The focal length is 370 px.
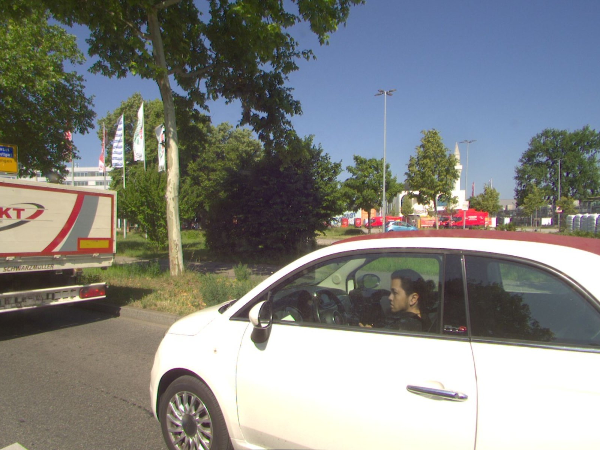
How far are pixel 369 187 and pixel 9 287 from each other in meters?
31.6

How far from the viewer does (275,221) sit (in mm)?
15042

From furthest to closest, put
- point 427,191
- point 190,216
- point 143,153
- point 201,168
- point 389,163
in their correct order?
point 389,163 → point 143,153 → point 201,168 → point 190,216 → point 427,191

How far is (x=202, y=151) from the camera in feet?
41.4

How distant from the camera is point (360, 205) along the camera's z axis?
3753 cm

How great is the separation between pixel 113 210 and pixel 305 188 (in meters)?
10.8

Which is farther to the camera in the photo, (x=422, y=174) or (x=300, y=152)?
(x=422, y=174)

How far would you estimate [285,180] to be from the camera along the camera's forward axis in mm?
14559

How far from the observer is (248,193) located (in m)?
16.3

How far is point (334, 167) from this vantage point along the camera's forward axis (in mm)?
16782

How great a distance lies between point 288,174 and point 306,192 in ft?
5.33

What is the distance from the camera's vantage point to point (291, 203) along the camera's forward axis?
16842mm

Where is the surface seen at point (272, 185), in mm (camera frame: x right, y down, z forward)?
(-1094, -1477, 14369)

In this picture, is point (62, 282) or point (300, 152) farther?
point (300, 152)

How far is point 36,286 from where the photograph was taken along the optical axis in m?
6.49

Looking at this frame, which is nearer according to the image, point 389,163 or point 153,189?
point 153,189

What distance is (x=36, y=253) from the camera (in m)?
5.01

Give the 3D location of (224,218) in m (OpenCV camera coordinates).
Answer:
(-3.54, -0.31, 16.98)

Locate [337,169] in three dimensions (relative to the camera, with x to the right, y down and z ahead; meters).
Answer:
(1.69, -2.42, 16.82)

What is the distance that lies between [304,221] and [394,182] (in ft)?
76.6

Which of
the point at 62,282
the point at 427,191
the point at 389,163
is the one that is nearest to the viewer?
the point at 62,282

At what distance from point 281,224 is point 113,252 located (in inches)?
370

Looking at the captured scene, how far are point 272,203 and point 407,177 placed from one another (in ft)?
34.0
